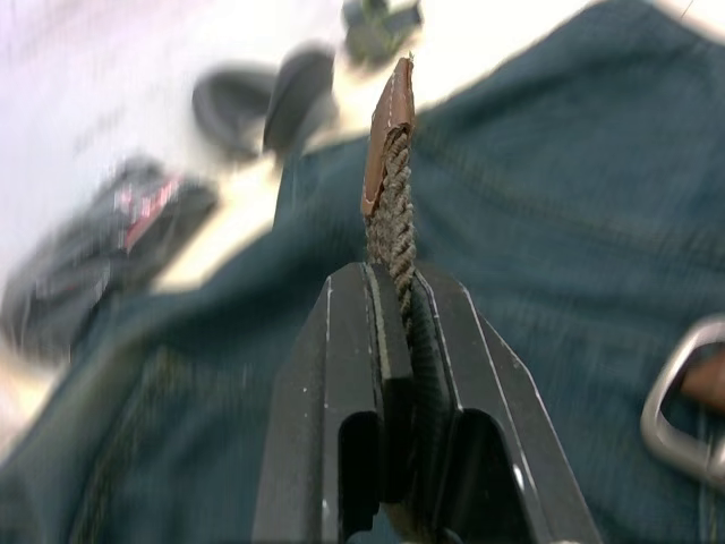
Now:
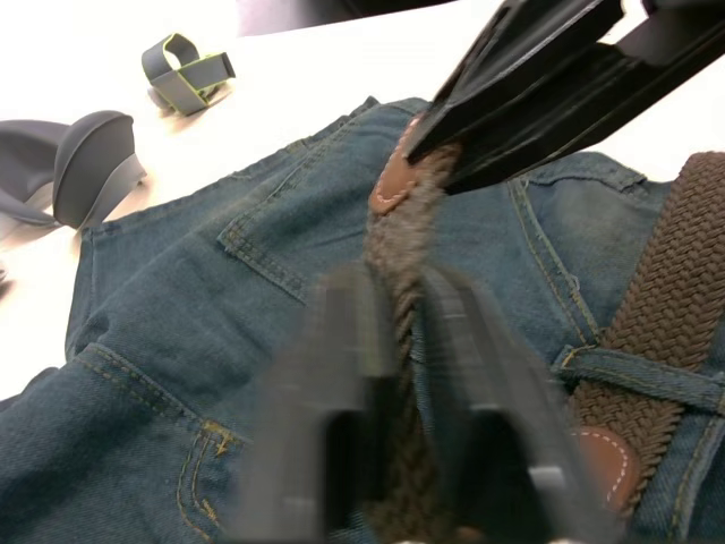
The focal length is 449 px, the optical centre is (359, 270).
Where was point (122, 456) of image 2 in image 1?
hidden
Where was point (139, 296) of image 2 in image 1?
[351, 188]
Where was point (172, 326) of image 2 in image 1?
hidden
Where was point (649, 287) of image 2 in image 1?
out of view
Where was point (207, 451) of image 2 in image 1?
hidden
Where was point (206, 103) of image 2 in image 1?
[393, 50]
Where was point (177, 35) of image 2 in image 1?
out of view
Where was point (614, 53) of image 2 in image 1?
moved
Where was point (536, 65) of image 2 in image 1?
out of view
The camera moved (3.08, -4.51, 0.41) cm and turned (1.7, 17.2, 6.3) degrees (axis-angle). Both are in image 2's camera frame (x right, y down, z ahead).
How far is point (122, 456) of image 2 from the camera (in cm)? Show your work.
Match in image 1: hidden, so can't triangulate
Depth ~ 19.0 cm
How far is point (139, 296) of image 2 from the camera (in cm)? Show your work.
Match in image 1: (351, 188)
Lens distortion: small
With the camera's turn undone = (351, 188) rotated by (-1.7, -17.2, -6.3) degrees = (203, 207)
Shift in y = 207 - 296 = -89 px
Pixels from centre = 207 - 270 = -63 px
Depth = (focal length * move down - pixels from centre * move ahead) / shift = (449 * (-4.51) - (-63) * 0.41) / (-89) = (-2024.99 - (-25.83)) / (-89) = -1999.16 / (-89) = 22.5 cm
